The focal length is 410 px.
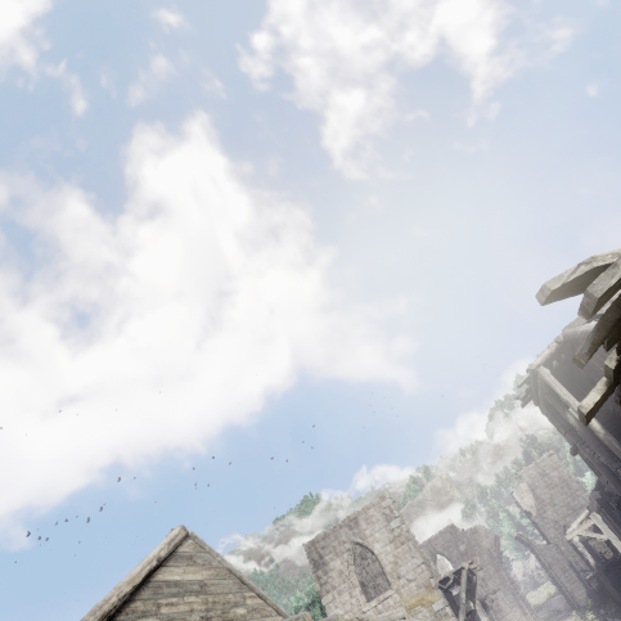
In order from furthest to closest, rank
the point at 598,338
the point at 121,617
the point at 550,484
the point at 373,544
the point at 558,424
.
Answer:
the point at 550,484 > the point at 373,544 > the point at 558,424 > the point at 121,617 > the point at 598,338

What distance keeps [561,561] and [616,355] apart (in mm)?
45477

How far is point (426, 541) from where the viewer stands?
44899 mm

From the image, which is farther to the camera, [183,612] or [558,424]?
[558,424]

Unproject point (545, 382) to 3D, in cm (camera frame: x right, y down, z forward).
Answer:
(1132, 338, 1962)

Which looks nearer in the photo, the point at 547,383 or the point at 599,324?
the point at 599,324

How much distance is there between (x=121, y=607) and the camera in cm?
957

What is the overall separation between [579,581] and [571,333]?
32929mm

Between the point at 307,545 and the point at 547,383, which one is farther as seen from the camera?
the point at 307,545

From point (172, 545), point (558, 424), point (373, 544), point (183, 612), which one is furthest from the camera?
point (373, 544)

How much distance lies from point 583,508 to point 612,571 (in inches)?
223

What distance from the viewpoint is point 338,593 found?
24058mm

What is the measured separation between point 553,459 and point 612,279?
49124mm

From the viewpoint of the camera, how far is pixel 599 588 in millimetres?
35697

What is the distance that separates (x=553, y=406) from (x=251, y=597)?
59.6ft

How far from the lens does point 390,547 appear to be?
2426 cm

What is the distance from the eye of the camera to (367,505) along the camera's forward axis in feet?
85.1

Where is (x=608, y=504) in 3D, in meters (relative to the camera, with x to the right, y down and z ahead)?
(16.72, 10.75, 23.22)

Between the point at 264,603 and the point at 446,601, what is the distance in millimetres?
14773

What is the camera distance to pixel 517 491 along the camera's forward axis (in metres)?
48.5

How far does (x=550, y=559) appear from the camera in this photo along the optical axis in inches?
1569

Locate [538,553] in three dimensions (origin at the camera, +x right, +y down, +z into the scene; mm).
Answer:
(21932, 23118, 40406)

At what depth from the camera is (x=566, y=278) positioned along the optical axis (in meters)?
3.85
